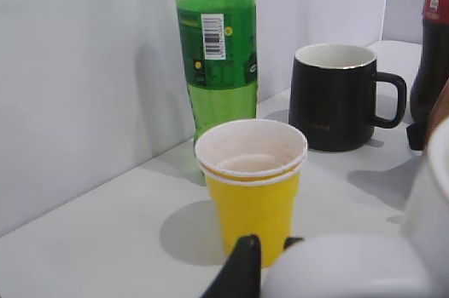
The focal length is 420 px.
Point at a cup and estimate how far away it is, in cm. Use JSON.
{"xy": [250, 160], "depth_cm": 30.4}
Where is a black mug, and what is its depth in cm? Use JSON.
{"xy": [335, 77], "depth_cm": 38.9}
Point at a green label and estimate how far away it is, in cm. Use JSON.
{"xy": [218, 39], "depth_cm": 31.0}
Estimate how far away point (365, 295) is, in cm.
7.2
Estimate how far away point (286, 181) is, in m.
0.255
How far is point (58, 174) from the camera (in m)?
0.347
